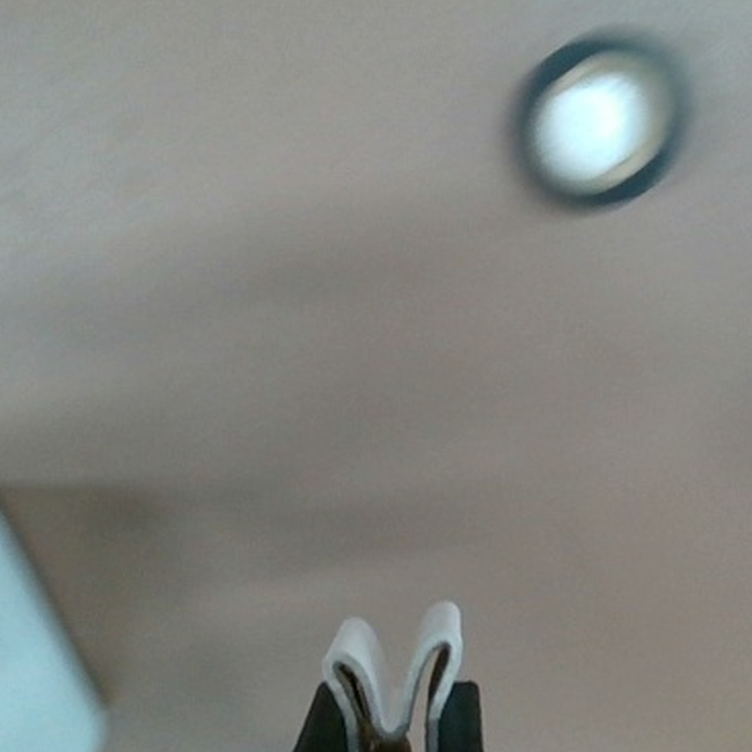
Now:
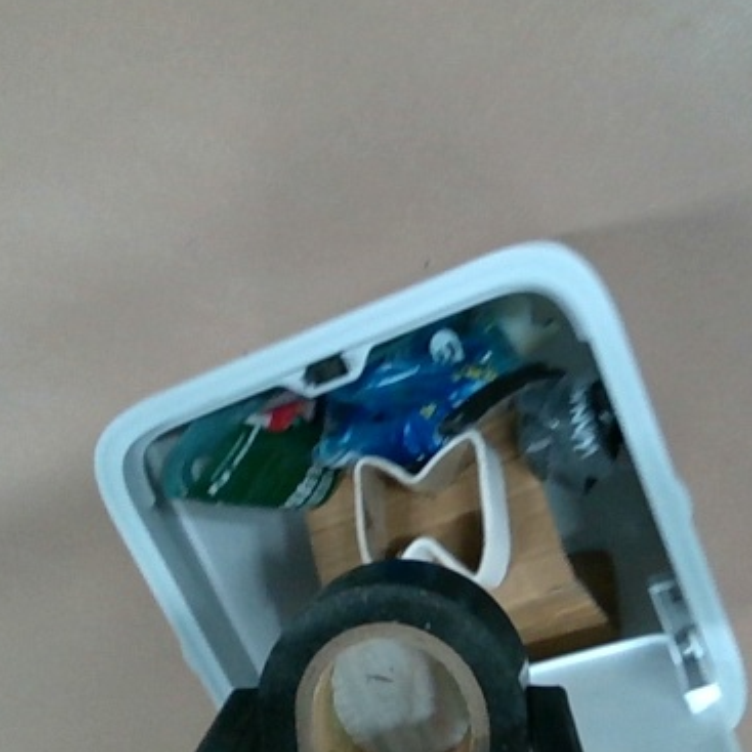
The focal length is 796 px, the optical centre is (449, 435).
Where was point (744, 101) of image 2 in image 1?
[131, 412]
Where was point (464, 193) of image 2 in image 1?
out of view
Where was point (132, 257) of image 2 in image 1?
out of view
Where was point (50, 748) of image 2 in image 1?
out of view
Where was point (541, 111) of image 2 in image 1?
out of view
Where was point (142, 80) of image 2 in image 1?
out of view
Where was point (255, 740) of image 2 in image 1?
on the gripper
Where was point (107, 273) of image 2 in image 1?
out of view
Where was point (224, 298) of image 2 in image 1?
out of view
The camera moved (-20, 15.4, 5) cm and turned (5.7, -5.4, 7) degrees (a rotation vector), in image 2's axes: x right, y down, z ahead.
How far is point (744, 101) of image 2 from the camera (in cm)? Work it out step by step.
Match in image 1: (131, 412)
Lens distortion: small
Corrected for the turn = (131, 412) rotated by (-5.7, 5.4, -7) degrees = (218, 524)
Parallax in x = 218 − 744 = -526 px
Pixels from centre = 218 − 449 = -231 px
Depth = (focal length × move right − pixels from centre × move ahead) ÷ parallax = (796 × (-20) − (-231) × 5) ÷ (-526) = (-15920 − (-1155)) ÷ (-526) = -14765 ÷ (-526) = 28.1 cm
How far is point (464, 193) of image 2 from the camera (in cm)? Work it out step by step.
Match in image 1: out of view, so can't triangulate
Estimated depth ≈ 29.9 cm
